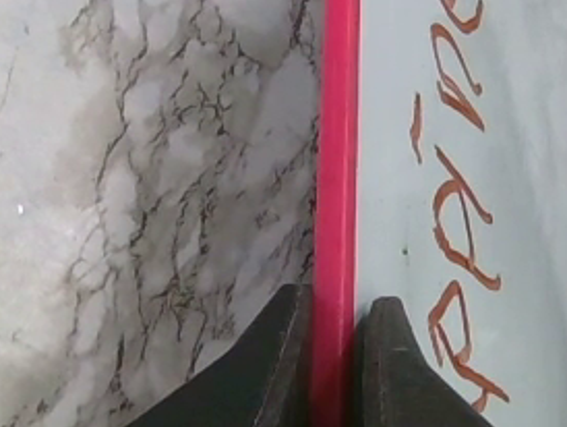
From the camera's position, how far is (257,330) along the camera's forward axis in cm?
12.2

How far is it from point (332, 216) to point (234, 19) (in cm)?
25.3

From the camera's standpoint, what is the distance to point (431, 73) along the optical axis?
19.4 centimetres

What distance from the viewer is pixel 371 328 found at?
0.404 feet

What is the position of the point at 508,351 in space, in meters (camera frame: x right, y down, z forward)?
(0.060, 0.037, 0.212)

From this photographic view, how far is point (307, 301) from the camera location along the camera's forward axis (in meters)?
0.138

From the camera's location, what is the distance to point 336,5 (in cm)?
16.2

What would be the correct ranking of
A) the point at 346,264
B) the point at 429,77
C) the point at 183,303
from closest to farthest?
1. the point at 346,264
2. the point at 429,77
3. the point at 183,303

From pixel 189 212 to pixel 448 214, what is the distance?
16.9 cm

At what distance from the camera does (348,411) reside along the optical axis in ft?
0.424

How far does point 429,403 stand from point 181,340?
9.32 inches

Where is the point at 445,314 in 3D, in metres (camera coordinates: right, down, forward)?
(0.036, 0.022, 0.178)

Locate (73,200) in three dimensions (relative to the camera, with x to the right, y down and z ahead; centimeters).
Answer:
(-8.1, -0.5, 32.5)

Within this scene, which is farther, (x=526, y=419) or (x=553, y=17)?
(x=553, y=17)

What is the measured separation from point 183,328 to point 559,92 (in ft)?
0.581

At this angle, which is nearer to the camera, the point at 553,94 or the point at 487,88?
the point at 487,88

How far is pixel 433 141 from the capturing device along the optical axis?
18.8cm

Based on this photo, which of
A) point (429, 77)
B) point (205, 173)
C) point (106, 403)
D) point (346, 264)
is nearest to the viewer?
point (346, 264)

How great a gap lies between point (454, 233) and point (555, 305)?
0.093m

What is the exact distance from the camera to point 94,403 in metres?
0.302

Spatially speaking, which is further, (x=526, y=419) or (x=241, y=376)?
(x=526, y=419)

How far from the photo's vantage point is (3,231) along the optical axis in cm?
31.2

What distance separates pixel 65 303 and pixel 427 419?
244 millimetres
